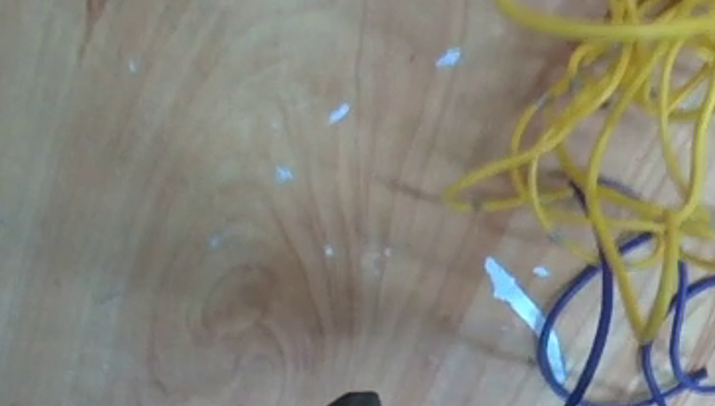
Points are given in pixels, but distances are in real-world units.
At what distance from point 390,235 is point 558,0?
5.2cm

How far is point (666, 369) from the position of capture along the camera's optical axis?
0.587ft

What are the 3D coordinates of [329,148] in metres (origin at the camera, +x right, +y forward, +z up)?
(-0.004, 0.154, 0.009)

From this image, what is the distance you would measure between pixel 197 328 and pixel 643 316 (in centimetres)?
8.8

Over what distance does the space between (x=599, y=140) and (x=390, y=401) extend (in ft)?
0.22

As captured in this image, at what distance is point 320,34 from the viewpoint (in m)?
0.15

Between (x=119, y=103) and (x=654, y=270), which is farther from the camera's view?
(x=654, y=270)

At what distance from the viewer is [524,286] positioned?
0.549 ft

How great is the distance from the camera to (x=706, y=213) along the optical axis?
0.17 meters

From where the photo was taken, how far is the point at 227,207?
6.10 inches

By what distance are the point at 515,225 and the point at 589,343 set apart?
0.109ft

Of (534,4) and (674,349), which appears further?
(674,349)

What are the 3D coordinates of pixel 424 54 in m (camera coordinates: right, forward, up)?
(0.012, 0.151, 0.025)

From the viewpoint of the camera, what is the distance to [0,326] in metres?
0.16

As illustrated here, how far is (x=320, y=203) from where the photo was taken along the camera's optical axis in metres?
0.16

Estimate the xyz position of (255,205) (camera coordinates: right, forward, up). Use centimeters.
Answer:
(-1.7, 15.6, -0.1)

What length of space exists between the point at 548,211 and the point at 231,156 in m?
0.06

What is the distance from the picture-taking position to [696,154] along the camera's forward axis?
157 mm

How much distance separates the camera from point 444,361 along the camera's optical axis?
6.69 inches

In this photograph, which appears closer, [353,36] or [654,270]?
[353,36]

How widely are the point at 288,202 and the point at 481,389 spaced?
0.06 meters
